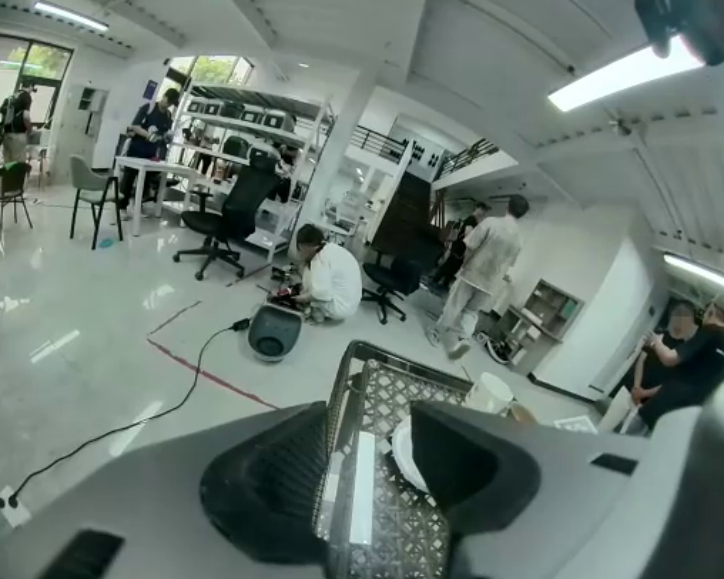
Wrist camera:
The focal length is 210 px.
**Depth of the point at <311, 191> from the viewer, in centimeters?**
about 258.3 centimeters

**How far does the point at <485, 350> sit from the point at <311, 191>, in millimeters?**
about 3229 millimeters

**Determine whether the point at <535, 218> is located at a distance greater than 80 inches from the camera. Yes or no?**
yes

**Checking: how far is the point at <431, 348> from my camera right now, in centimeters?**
about 219.3 centimeters

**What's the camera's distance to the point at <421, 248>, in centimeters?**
about 231.6 centimeters

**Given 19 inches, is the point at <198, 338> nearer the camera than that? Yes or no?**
no

